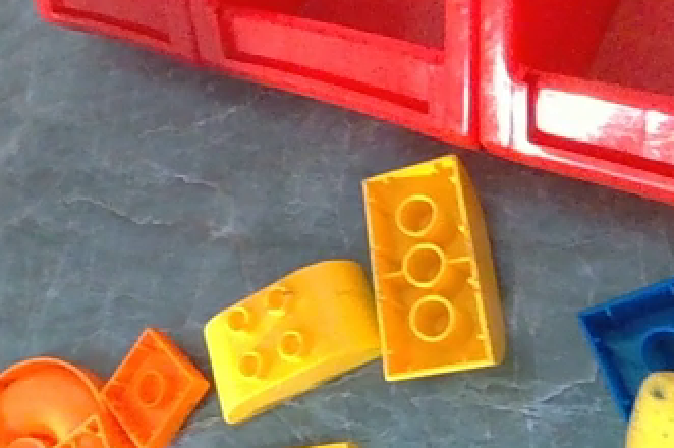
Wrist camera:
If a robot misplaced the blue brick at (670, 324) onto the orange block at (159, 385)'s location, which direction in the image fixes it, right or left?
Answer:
right
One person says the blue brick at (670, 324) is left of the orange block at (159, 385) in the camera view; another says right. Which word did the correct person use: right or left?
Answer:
right
